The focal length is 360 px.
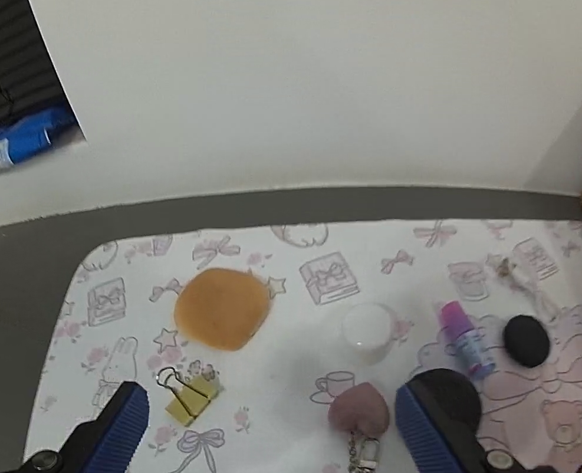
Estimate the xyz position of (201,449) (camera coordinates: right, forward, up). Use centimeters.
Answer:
(-5.3, 18.5, -12.8)

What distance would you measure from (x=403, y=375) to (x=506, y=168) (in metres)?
0.236

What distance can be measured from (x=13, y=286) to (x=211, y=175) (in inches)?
9.30

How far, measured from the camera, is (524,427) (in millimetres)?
175

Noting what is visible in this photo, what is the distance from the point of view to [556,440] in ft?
0.536

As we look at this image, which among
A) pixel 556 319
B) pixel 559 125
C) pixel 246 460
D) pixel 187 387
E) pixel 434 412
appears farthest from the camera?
pixel 559 125

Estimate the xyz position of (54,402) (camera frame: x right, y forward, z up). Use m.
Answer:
(-0.177, 0.206, -0.119)

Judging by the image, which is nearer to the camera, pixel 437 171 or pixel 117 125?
pixel 117 125

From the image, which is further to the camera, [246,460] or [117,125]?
[117,125]

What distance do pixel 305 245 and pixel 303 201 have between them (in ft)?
0.175

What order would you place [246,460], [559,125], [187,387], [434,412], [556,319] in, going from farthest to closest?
1. [559,125]
2. [556,319]
3. [187,387]
4. [246,460]
5. [434,412]

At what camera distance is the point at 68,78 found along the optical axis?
0.238 metres

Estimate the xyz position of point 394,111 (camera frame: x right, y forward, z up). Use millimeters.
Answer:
(85, 277, 105)

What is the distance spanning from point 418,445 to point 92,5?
31.5 centimetres

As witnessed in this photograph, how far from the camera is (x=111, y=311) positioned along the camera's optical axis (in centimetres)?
25.9

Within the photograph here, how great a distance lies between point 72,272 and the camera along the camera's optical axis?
29.2 cm

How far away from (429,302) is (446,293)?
17 mm

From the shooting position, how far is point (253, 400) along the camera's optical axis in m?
0.206

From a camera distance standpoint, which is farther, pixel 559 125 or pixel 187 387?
pixel 559 125

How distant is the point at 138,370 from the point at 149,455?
62mm

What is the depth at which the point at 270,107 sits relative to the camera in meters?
0.277

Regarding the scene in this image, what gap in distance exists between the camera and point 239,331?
22.8cm

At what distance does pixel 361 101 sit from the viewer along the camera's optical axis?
27.2 cm
